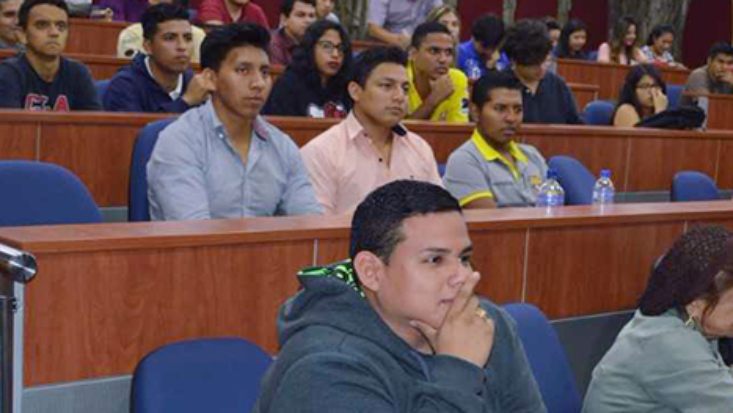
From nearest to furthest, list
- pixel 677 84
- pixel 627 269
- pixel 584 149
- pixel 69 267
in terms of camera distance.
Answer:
pixel 69 267, pixel 627 269, pixel 584 149, pixel 677 84

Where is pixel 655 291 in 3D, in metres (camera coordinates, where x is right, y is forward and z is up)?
(0.67, 2.95, -0.20)

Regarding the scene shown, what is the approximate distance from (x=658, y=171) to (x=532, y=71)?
35.4 inches

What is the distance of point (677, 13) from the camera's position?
55.3ft

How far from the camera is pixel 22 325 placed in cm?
275

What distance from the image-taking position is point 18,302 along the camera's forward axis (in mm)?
2520

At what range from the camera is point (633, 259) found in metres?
4.35

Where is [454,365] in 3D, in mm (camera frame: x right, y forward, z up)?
(136, 1975, -245)

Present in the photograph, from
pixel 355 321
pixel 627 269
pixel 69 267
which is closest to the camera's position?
pixel 355 321

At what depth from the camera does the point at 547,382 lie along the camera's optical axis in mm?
2918

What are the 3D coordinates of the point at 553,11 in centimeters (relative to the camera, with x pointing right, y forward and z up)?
(237, 1619, 247)

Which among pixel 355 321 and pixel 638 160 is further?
pixel 638 160

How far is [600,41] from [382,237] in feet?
49.2

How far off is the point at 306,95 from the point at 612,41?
10.9 m

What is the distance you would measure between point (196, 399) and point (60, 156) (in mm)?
2478

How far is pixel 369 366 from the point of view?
199 centimetres

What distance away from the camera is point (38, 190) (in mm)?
3749

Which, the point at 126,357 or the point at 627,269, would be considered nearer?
the point at 126,357

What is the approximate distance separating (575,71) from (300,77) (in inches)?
255

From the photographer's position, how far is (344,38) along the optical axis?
6.22 meters

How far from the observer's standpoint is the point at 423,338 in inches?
85.3

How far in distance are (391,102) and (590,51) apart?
12.3 metres

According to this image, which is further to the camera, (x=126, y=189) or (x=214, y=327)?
(x=126, y=189)
